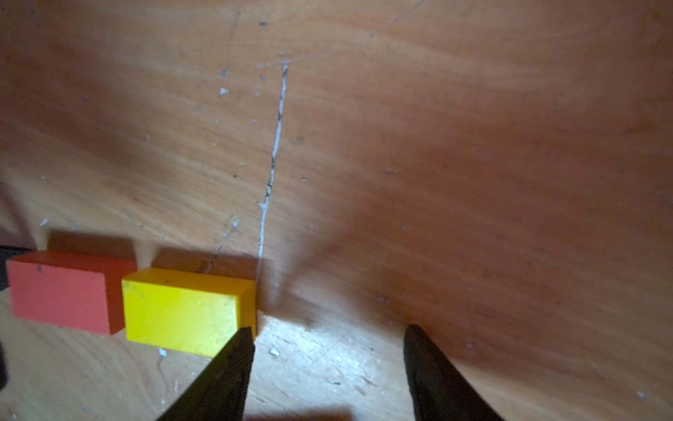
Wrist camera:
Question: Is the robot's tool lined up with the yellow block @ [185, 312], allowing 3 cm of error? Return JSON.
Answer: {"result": false}

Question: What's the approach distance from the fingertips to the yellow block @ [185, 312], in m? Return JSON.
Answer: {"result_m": 0.008}

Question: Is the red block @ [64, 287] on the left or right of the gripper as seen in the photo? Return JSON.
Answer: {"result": "left"}

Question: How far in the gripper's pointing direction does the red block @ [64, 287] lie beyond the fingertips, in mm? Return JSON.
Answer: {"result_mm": 24}

